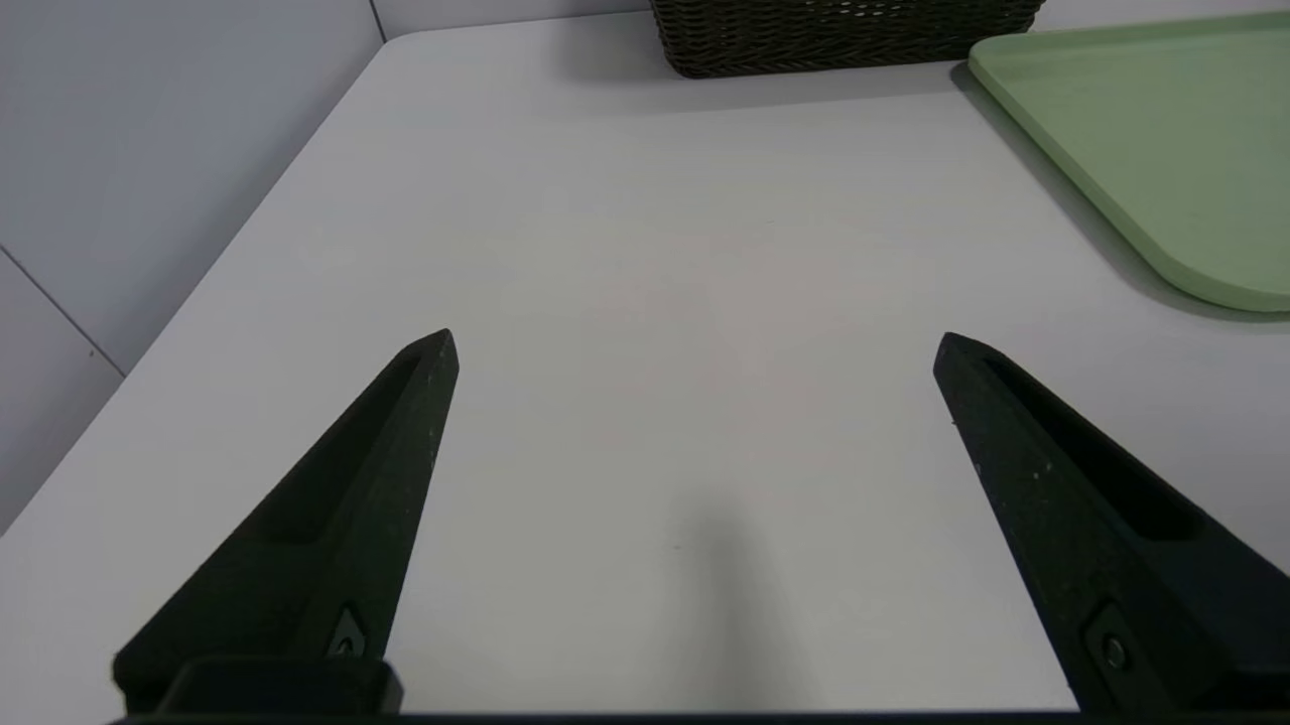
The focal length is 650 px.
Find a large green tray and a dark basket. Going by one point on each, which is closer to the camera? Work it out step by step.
Large green tray: pixel (1149, 104), depth ≈ 35.9 cm
Dark basket: pixel (728, 36), depth ≈ 41.9 cm
Comparison: 35.9 < 41.9
Closer to the camera: large green tray
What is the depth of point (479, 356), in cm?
26.8
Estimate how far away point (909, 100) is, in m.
0.40
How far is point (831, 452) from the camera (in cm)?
21.8
